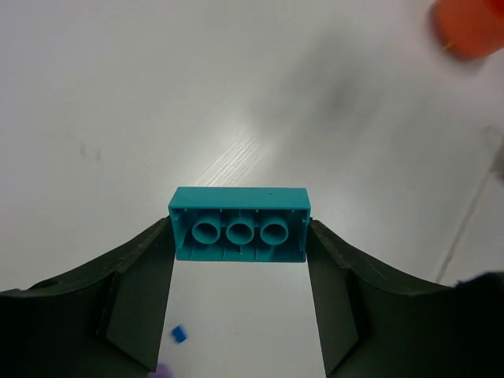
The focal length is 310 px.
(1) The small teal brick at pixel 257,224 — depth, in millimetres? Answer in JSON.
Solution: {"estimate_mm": 144}
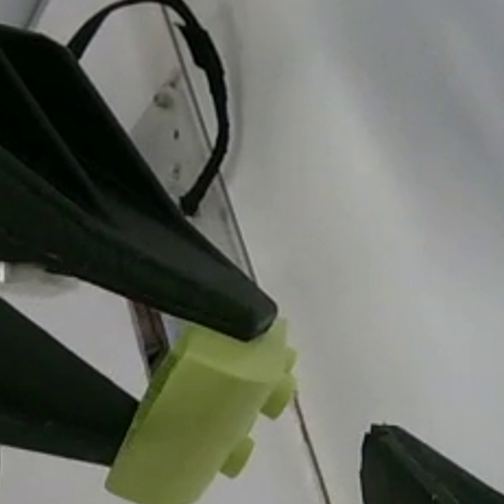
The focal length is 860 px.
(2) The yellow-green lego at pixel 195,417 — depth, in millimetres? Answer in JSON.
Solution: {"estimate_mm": 157}
